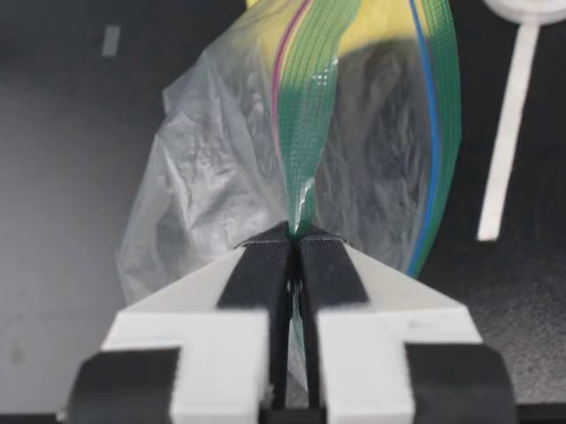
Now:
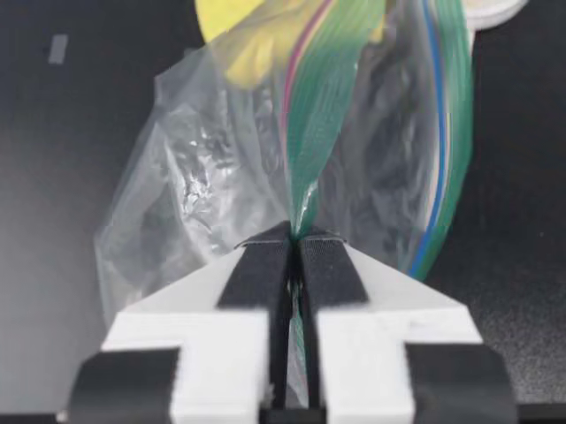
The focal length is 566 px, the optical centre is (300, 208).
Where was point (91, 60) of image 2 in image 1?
[142, 55]
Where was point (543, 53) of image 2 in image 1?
out of view
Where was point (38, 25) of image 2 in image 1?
[90, 18]
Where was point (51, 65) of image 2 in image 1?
[103, 60]
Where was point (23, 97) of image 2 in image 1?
[77, 91]
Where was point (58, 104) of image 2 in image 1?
[111, 99]
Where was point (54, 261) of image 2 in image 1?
[110, 254]
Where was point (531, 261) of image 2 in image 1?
out of view
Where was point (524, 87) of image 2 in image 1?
out of view
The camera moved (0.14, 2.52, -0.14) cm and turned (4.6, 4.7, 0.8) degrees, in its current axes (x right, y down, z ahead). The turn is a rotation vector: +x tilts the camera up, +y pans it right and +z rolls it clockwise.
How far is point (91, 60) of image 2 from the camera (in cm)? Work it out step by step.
Match in image 1: (142, 55)
Lens distortion: small
Without the rotation = (142, 55) rotated by (-4.6, -4.7, -0.8) degrees = (92, 102)
Disparity in y = 102 - 60 = 42 px
Pixels from centre = 102 - 208 = -106 px
Depth = (focal length · move down - pixels from centre · move ahead) / disparity = (566 · 2.52 - (-106) · (-0.14)) / 42 = (1426.32 - 14.84) / 42 = 1411.48 / 42 = 33.6 cm
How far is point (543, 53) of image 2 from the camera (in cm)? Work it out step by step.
Match in image 1: out of view, so can't triangulate
Depth ≈ 29.0 cm
